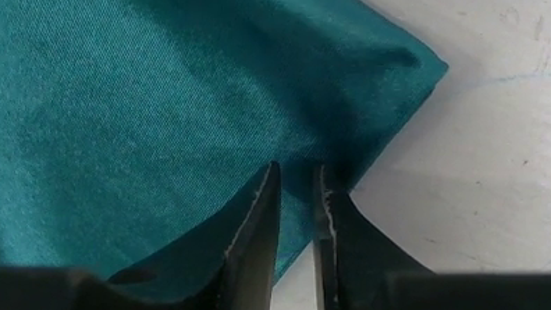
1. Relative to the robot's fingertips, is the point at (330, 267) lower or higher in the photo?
lower
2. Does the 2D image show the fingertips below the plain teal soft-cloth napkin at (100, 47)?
yes
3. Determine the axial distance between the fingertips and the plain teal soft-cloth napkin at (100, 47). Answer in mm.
33
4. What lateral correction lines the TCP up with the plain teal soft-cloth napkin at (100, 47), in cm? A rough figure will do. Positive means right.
-6
